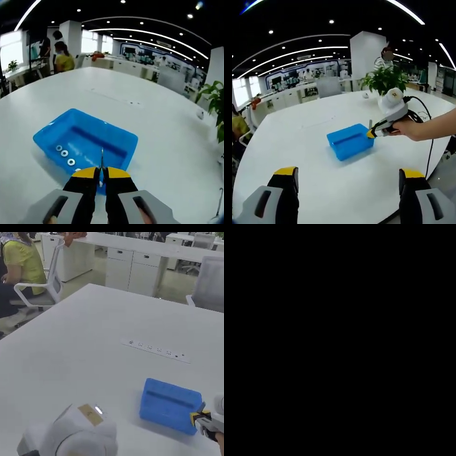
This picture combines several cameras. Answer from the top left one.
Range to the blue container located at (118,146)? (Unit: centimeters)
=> 20 cm
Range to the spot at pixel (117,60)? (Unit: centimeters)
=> 244 cm
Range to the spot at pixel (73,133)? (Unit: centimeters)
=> 22 cm
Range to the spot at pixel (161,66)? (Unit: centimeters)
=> 122 cm
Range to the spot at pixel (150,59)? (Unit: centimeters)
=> 448 cm
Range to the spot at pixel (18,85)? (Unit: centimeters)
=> 169 cm
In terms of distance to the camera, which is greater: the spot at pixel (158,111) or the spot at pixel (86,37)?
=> the spot at pixel (86,37)
